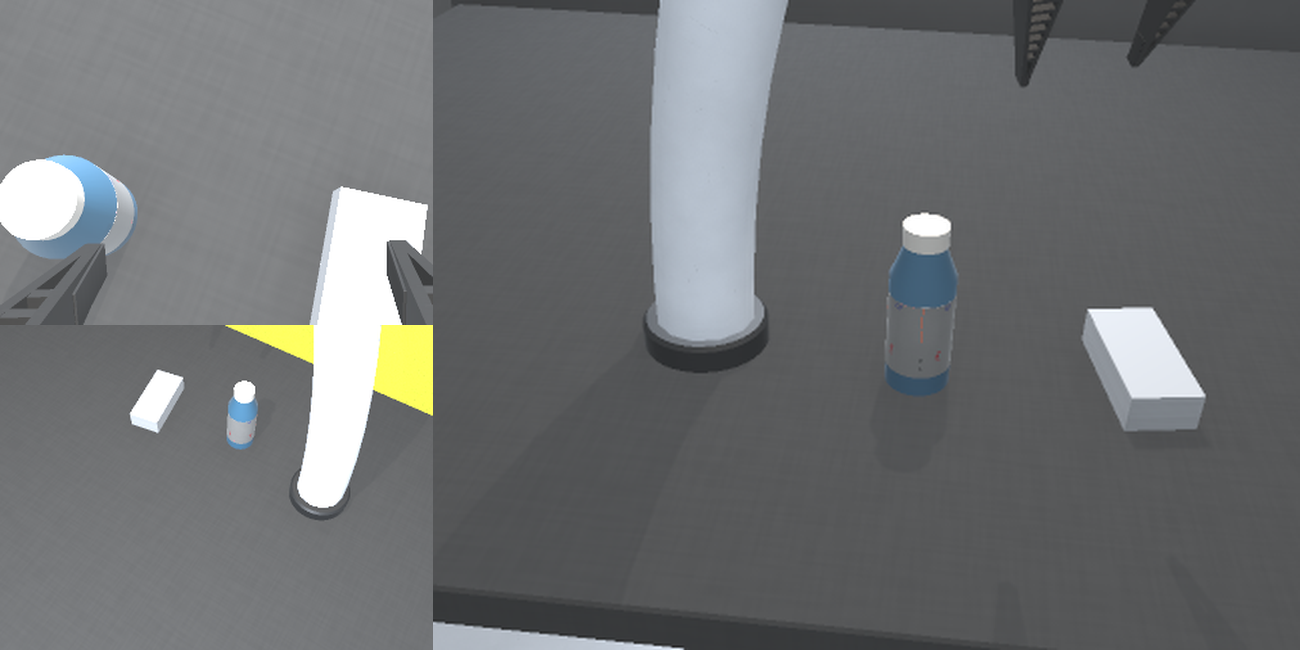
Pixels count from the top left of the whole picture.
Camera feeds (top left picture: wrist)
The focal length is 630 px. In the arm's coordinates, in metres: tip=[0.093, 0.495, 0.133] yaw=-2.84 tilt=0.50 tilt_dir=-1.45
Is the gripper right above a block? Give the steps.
Block: pixel (360, 289)
Spot straight below the gripper: (233, 254)
Gap right in the image ≈ 0.066 m
Gap up in the image ≈ -0.018 m
Image right, in the arm's axes = (cos(yaw), sin(yaw)) = (cos(-2.84), sin(-2.84)) = (-0.955, -0.297)
Image up, in the arm's axes = (-sin(yaw), cos(yaw)) = (0.297, -0.955)
Move = gap right × image right + gap up × image up = 0.066 × (-0.955, -0.297) + (-0.018) × (0.297, -0.955) = (-0.068, -0.002) m
Target = tip + move = (0.093, 0.495) + (-0.068, -0.002) = (0.025, 0.493) m
Length of the move = √((-0.068)² + (-0.002)²) = 0.068 m
Lined up (within 0.02 m)? 0.068 ≥ 0.02, so no
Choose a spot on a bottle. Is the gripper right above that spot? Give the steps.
Bottle: pixel (66, 207)
Spot straight below the gripper: (233, 254)
Gap right in the image ≈ -0.065 m
Gap up in the image ≈ 0.019 m
Image right, in the arm's axes = (cos(yaw), sin(yaw)) = (cos(-2.84), sin(-2.84)) = (-0.955, -0.297)
Image up, in the arm's axes = (-sin(yaw), cos(yaw)) = (0.297, -0.955)
Move = gap right × image right + gap up × image up = -0.065 × (-0.955, -0.297) + 0.019 × (0.297, -0.955) = (0.068, 0.001) m
Target = tip + move = (0.093, 0.495) + (0.068, 0.001) = (0.161, 0.496) m
Length of the move = √(0.068² + 0.001²) = 0.068 m
Lined up (within 0.02 m)? 0.068 ≥ 0.02, so no
